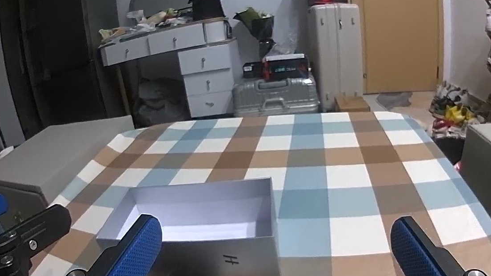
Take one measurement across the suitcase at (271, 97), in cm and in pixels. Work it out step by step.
Physical span ≈ 46.9 cm
Endpoints: (233, 99), (317, 95)
Span in the image = sqrt((317 - 233)^2 + (99 - 95)^2) = 84 px
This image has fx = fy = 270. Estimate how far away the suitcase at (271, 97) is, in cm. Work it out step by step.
Depth = focal length * physical span / span in the image = 270 * 46.9 / 84 = 150.8 cm
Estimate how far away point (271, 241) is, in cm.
21.8
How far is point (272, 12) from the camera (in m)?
1.957
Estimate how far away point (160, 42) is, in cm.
158.0
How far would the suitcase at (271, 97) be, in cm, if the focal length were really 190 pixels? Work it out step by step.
Depth = focal length * physical span / span in the image = 190 * 46.9 / 84 = 106.1 cm
